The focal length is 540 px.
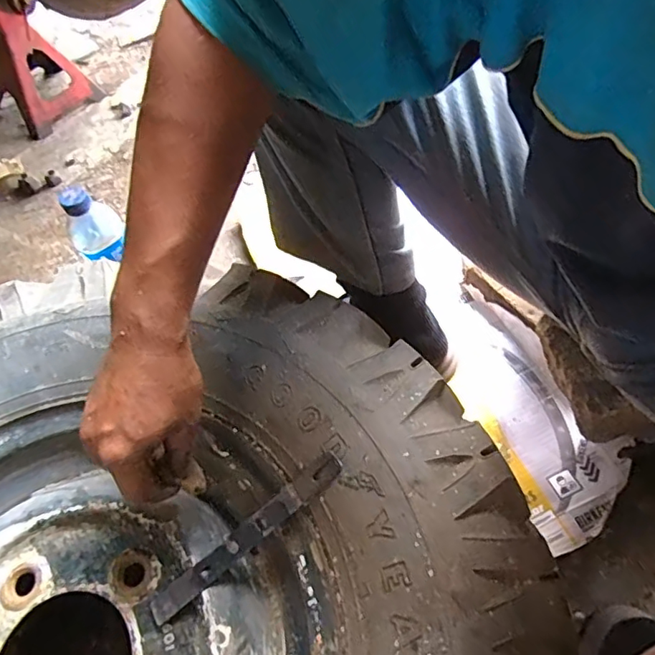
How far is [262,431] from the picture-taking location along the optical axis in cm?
47.8

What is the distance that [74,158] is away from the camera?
978mm

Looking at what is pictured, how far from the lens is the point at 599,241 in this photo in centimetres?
32.0

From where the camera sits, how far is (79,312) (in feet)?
1.767

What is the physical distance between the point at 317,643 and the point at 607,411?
341 millimetres

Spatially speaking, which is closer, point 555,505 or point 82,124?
point 555,505

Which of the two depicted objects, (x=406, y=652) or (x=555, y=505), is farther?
(x=555, y=505)

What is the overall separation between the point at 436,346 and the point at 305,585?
1.042 ft

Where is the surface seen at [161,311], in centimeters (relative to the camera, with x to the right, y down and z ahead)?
(-10.7, -1.0, 34.9)

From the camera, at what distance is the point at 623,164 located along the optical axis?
0.269 meters

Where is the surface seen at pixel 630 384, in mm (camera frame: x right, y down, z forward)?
(228, 43, 408)

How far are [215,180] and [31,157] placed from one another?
31.89 inches

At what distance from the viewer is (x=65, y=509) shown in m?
0.473

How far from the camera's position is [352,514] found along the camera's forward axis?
42.2 cm

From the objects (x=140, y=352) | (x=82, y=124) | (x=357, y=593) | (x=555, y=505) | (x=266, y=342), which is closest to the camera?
(x=140, y=352)

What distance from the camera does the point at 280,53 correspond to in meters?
0.324

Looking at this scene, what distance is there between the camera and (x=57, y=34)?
1167 millimetres

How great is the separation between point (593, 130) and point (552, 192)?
6.1 cm

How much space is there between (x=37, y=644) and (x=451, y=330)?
0.623m

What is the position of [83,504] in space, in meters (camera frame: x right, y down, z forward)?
(-0.213, 0.154, 0.474)

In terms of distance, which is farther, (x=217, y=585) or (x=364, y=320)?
(x=364, y=320)

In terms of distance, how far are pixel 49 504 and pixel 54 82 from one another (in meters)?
0.935

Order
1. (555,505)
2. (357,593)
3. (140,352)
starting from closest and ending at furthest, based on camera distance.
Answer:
(140,352)
(357,593)
(555,505)
